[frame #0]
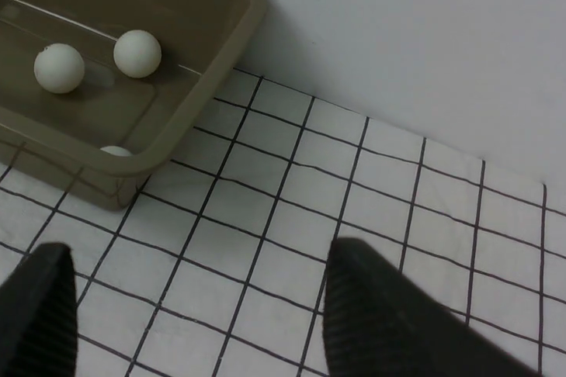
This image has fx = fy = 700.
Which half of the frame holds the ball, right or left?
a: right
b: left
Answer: b
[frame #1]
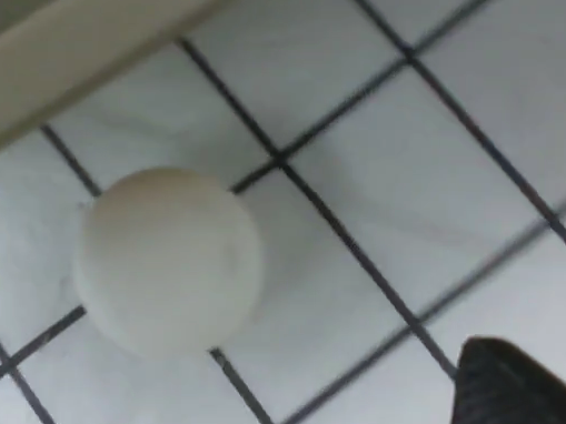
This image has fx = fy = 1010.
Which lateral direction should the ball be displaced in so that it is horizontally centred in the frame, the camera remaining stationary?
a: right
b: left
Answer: a
